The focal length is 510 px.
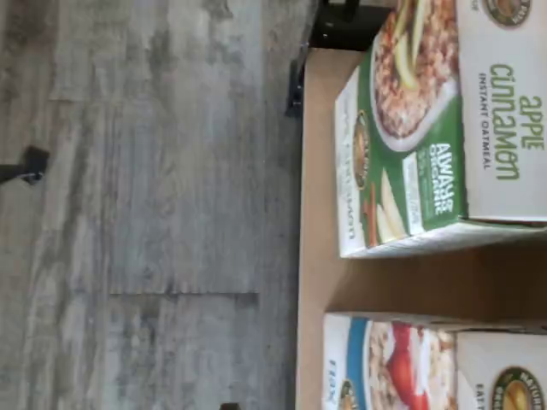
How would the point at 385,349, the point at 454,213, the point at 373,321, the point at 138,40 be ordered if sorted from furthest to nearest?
the point at 138,40 > the point at 373,321 > the point at 385,349 > the point at 454,213

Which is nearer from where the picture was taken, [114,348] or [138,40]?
[114,348]

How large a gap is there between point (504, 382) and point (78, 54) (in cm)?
46.3

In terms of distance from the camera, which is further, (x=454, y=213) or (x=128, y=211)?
(x=128, y=211)

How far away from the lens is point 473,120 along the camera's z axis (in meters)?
0.205

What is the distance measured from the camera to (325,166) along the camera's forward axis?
16.05 inches

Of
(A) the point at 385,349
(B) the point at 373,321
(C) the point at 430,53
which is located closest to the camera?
(C) the point at 430,53

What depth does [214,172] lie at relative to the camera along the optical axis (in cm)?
48.3

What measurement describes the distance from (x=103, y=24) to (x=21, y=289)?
0.851 feet

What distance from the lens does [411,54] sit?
24.6 centimetres

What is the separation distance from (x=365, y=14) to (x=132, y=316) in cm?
31.3

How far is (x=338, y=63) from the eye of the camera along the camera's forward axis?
0.422 metres

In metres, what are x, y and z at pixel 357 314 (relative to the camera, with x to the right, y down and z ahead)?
(0.049, 0.063, 0.326)

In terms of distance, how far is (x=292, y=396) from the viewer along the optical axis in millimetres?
453

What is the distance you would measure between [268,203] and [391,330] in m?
0.254

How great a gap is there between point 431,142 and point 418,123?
0.017 metres

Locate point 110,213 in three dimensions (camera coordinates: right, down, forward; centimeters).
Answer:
(-15.4, 0.0, 46.9)

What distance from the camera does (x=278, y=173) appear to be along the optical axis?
1.600ft

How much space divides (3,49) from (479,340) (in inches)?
19.47

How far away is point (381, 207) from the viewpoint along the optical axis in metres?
0.285

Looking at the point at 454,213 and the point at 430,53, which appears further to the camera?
the point at 430,53

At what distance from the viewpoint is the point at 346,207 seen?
0.363 meters

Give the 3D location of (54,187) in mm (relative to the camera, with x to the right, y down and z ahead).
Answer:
(-205, -24, 470)
